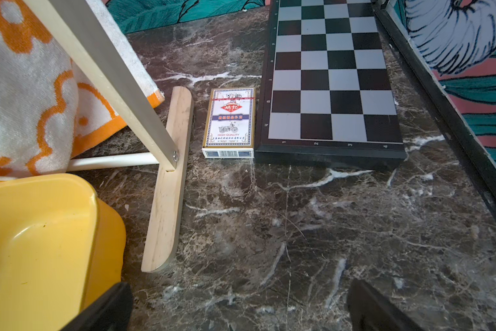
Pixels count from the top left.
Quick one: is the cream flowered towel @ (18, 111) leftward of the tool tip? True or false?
true
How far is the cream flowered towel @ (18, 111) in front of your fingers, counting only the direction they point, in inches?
4.5in
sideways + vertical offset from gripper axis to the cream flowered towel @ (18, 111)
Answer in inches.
7.1in to the left, 1.9in up
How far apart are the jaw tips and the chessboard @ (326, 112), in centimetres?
19.9cm
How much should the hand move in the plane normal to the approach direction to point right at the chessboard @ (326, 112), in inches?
3.7in to the right, 1.3in up
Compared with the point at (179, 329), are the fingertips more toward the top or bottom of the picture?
top
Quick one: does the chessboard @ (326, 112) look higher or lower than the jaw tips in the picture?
higher
